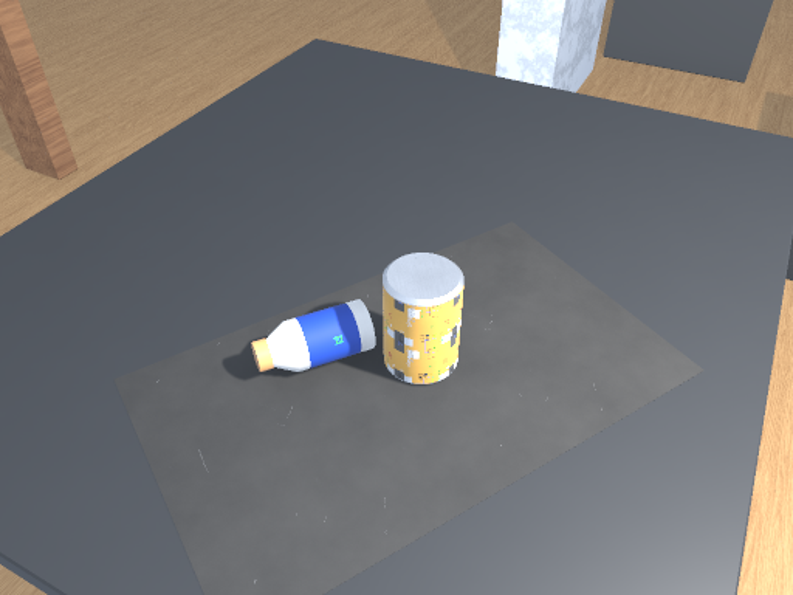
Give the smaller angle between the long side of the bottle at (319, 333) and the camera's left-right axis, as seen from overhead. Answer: approximately 24°
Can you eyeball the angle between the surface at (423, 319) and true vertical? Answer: approximately 0°
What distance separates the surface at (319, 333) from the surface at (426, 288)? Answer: approximately 11.8 cm
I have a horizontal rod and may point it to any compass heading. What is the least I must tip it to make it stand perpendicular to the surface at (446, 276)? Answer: approximately 90°
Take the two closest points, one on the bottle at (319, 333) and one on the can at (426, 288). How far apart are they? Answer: approximately 0.8 cm
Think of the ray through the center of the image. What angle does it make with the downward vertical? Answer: approximately 48°
